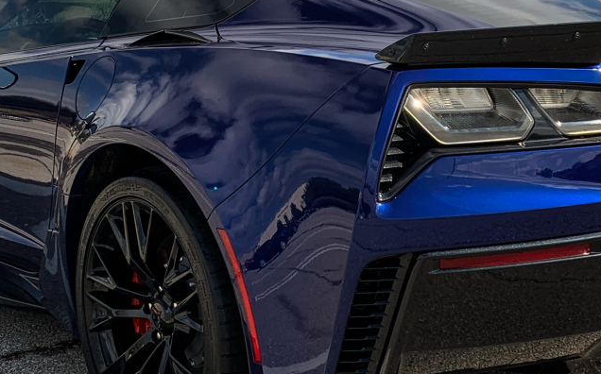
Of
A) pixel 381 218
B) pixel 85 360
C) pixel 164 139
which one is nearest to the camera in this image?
pixel 381 218

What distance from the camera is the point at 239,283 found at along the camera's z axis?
2.44 m

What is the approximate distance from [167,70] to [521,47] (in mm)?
974

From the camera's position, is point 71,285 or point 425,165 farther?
point 71,285

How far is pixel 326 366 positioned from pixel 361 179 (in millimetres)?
442

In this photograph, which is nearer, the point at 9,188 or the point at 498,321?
the point at 498,321

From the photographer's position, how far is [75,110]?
3067 mm

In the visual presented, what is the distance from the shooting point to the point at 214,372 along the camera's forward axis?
2540mm

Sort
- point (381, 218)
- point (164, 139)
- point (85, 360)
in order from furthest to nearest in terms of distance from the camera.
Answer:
point (85, 360) → point (164, 139) → point (381, 218)

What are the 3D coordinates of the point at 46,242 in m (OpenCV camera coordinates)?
(-0.78, 0.17, 3.26)

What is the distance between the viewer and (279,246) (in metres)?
2.35

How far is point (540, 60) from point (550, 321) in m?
0.58

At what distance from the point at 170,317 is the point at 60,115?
2.55 feet

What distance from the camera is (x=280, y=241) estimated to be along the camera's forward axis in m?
2.35

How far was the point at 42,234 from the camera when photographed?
10.8 feet

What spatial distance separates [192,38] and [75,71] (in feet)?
1.62

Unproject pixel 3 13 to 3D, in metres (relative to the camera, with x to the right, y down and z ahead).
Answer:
(-1.10, -0.64, 3.91)

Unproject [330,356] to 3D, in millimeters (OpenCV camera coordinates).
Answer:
(66, 374, 2328)

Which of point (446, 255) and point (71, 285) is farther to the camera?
point (71, 285)

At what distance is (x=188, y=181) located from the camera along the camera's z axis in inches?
101

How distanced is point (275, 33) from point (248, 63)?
15 cm

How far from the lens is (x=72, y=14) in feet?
11.5

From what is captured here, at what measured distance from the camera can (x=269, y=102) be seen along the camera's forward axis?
96.4 inches
